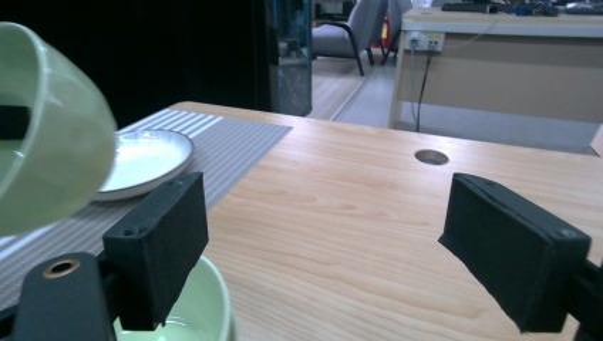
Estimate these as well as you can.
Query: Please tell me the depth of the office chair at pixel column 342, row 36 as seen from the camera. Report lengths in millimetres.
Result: 3293 millimetres
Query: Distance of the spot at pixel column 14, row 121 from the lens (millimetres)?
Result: 204 millimetres
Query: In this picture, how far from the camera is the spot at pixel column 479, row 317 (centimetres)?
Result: 25.1 centimetres
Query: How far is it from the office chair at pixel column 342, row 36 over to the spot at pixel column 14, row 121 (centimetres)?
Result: 345.7 centimetres
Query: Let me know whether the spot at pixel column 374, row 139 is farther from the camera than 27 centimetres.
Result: yep
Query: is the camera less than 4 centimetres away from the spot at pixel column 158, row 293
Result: nope
